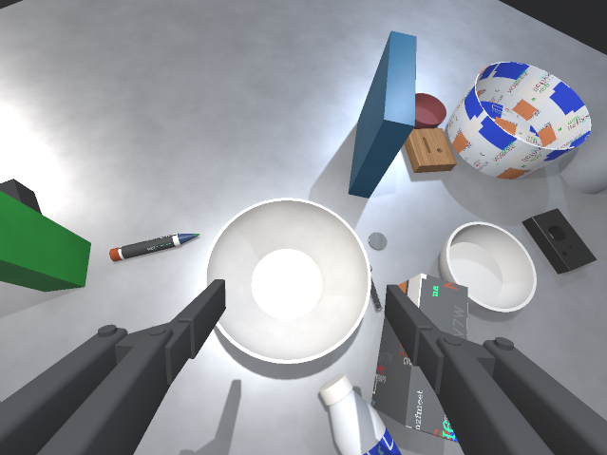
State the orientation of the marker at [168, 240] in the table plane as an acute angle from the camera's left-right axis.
18°

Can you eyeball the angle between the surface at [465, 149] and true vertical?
6°

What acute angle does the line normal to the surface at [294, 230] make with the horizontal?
44°

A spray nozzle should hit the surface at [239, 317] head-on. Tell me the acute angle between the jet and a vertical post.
49°

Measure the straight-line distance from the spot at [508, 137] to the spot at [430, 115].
0.127 m

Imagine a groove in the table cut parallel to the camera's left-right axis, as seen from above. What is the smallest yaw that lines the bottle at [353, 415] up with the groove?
60°

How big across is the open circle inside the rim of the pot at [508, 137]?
0.159 m

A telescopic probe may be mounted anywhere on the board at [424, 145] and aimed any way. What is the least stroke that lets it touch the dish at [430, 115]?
0.005 m

